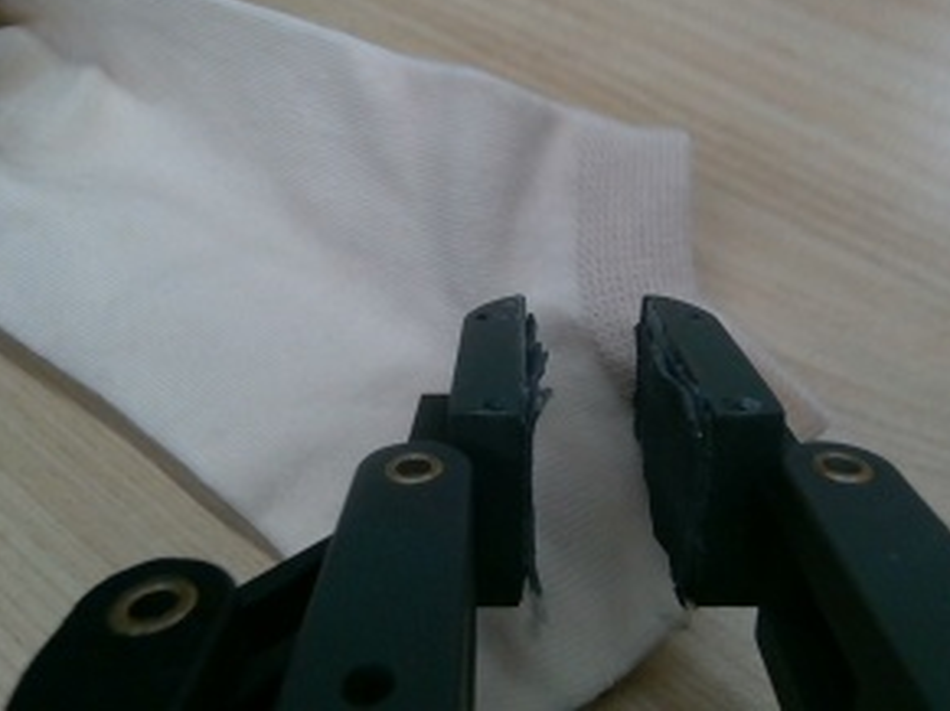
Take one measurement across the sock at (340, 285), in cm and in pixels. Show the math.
Actual size ≈ 8.1 cm
Opposite edges: (192, 480), (498, 81)
Size in pixels = √((498 − 192)² + (480 − 81)²) = 503 px
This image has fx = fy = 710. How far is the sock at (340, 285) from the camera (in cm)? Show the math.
Depth = focal length × actual size ÷ size in pixels = 710 × 8.1 ÷ 503 = 11.4 cm
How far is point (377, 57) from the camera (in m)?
0.129
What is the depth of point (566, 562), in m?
0.090
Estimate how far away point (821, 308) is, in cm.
12.4
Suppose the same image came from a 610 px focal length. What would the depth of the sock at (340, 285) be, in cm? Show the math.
Depth = focal length × actual size ÷ size in pixels = 610 × 8.1 ÷ 503 = 9.8 cm
